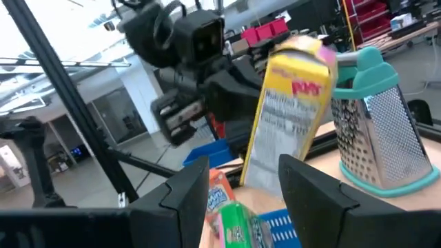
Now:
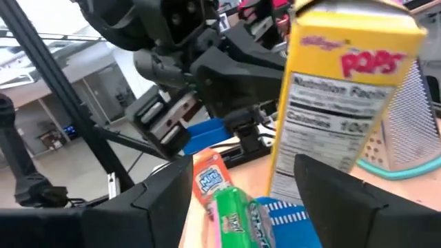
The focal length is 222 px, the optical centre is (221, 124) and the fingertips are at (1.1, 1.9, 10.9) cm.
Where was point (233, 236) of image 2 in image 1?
[236, 245]
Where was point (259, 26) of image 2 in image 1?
[261, 63]
